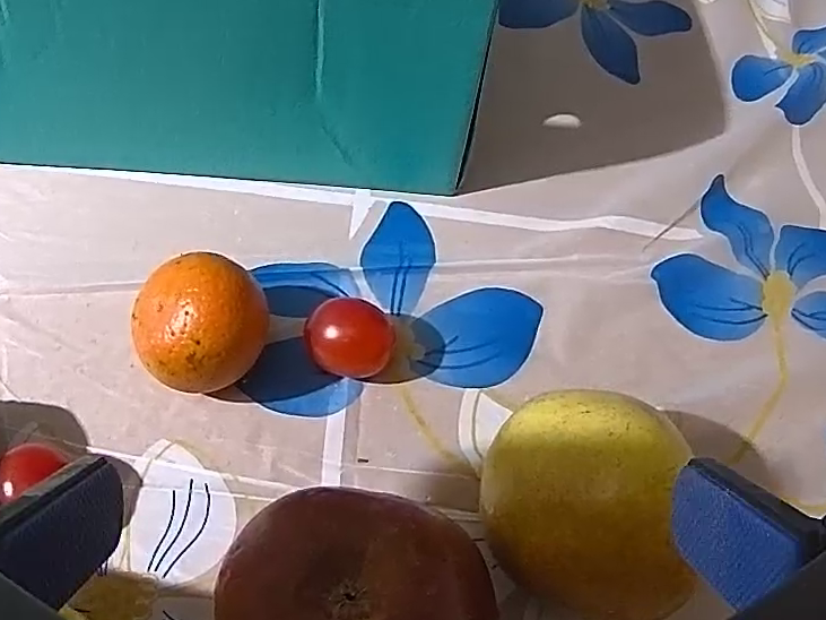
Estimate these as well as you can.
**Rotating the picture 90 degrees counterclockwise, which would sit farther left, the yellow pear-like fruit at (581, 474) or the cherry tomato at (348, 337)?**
the cherry tomato

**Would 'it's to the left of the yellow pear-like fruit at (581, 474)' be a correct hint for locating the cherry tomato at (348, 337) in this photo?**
yes

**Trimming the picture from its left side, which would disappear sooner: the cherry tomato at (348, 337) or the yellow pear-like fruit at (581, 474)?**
the cherry tomato

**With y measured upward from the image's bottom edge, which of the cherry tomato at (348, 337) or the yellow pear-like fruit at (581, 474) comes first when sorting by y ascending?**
the yellow pear-like fruit

